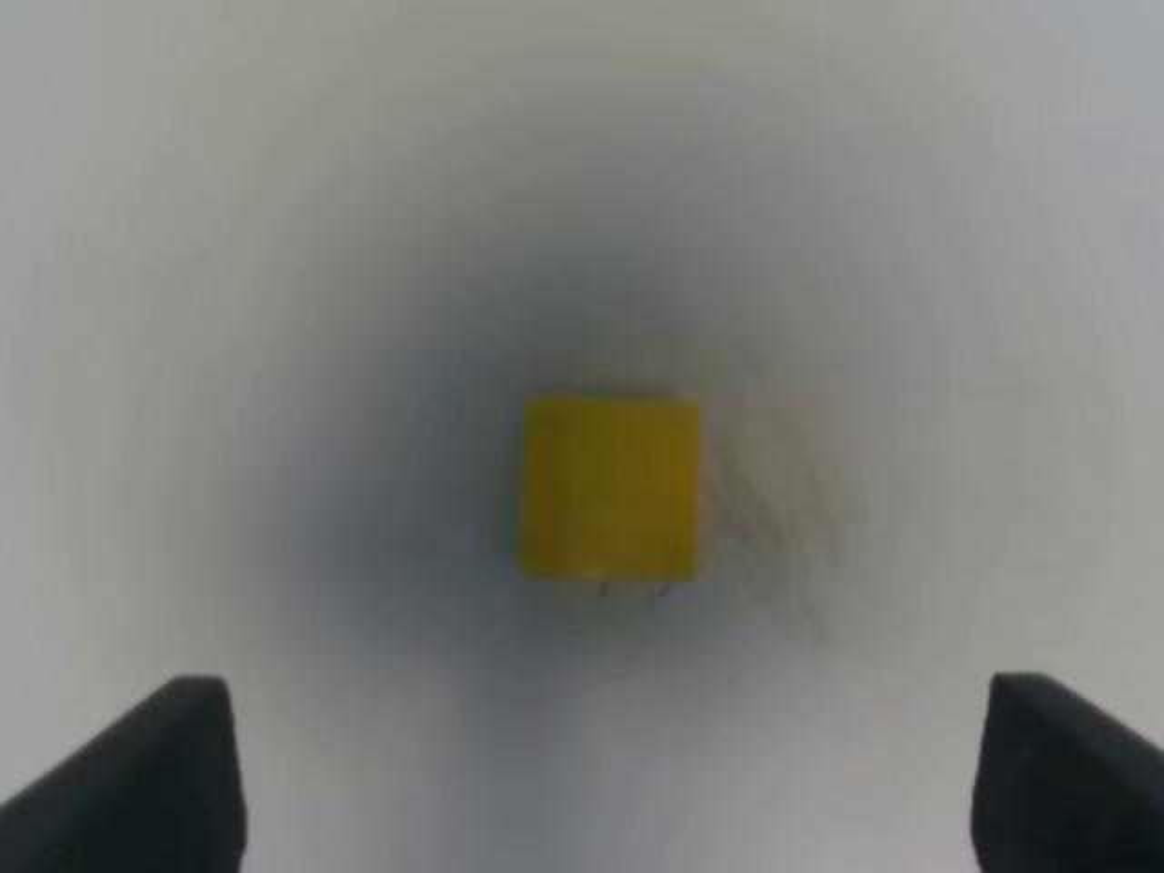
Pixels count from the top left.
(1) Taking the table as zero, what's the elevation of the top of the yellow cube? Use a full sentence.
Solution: The top of the yellow cube is 0.038 metres above the table.
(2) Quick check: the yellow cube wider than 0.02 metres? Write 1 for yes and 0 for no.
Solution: 1
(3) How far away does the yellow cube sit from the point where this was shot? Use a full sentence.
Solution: In camera coordinates, the yellow cube has a depth of 0.251 metres.
